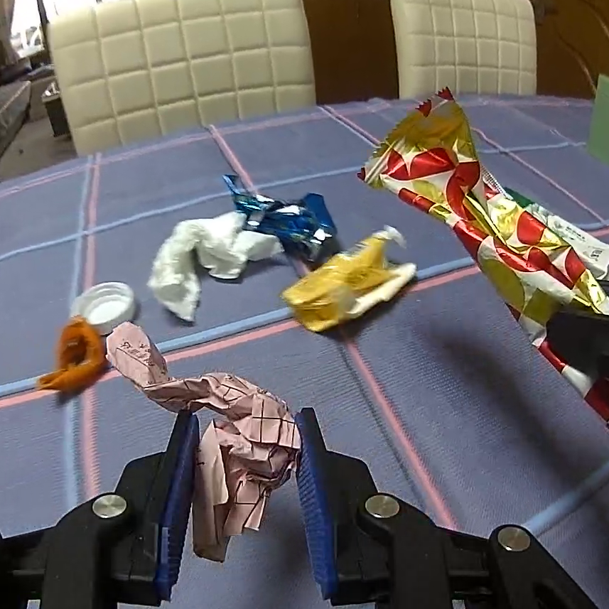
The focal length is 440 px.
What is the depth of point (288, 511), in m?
0.174
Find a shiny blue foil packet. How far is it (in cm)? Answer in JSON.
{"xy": [304, 229], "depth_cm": 28.6}
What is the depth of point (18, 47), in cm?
426.1
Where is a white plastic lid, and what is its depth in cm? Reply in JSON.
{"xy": [106, 305], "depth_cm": 27.1}
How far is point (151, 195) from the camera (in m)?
0.391
